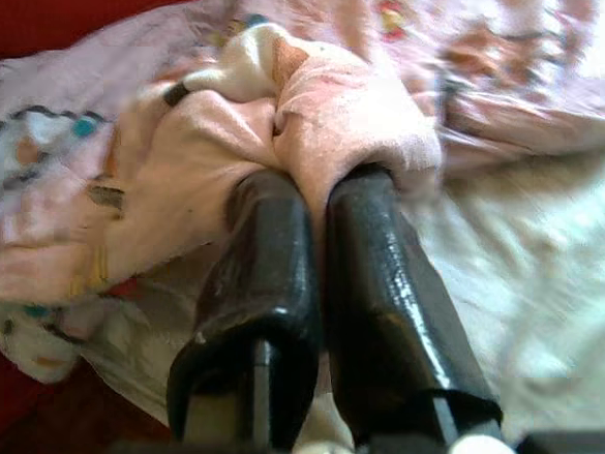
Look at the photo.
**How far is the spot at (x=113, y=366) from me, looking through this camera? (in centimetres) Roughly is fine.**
44 cm.

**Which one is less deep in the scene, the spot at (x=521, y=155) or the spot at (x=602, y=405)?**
The spot at (x=602, y=405).

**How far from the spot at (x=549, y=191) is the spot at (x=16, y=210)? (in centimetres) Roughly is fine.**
61 cm.

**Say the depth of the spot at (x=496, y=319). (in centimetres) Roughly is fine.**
38 cm.

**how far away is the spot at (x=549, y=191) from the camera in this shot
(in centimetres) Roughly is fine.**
49 cm.

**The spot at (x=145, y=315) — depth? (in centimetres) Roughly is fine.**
41 cm.

